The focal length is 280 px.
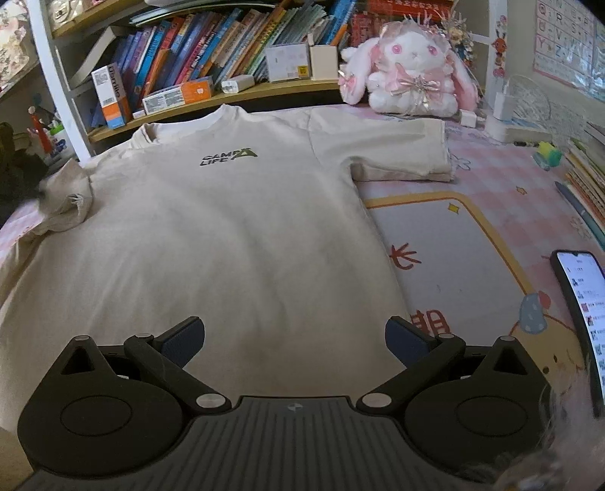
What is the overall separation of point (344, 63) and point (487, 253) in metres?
0.454

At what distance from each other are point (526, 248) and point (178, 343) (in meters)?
0.283

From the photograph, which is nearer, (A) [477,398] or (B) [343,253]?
(A) [477,398]

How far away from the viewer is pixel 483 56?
1.324 feet

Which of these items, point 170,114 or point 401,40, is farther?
point 170,114

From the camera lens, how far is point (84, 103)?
468 millimetres

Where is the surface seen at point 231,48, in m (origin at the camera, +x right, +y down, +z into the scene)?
(-0.126, -0.416, 0.464)

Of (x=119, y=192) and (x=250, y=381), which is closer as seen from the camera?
(x=250, y=381)

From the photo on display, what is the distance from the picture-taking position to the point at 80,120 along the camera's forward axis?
1.580ft

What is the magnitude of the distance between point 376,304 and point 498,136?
0.393 metres

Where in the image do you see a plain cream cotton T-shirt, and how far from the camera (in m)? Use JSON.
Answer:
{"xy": [235, 234], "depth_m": 0.243}

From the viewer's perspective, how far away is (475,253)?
20.2 centimetres

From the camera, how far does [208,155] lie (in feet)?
1.205

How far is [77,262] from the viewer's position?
246mm

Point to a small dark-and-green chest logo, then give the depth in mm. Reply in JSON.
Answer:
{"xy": [229, 158], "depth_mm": 351}

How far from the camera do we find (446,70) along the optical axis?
345mm

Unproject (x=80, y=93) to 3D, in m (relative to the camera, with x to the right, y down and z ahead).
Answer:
(-0.489, -0.363, 0.435)

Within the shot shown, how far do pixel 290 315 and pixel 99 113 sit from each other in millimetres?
682

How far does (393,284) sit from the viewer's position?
0.187 metres

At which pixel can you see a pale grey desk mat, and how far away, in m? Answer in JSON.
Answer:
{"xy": [454, 261], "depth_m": 0.201}

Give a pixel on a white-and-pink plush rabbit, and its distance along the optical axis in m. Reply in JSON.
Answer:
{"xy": [412, 72], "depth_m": 0.358}
